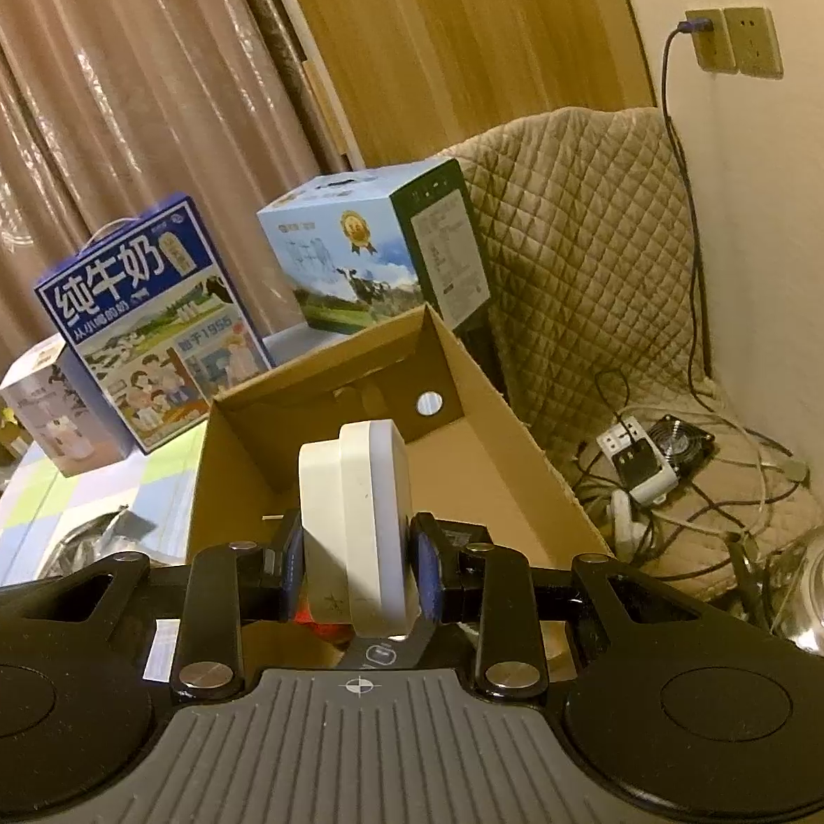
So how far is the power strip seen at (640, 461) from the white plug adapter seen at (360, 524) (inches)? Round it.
About 28 in.

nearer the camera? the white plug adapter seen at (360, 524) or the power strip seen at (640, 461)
The nearer one is the white plug adapter.

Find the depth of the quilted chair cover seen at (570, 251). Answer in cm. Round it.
73 cm, roughly.

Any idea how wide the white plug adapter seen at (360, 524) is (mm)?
About 26 mm, judging by the image.

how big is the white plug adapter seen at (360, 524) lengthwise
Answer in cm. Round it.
I'd put the white plug adapter seen at (360, 524) at 5 cm.

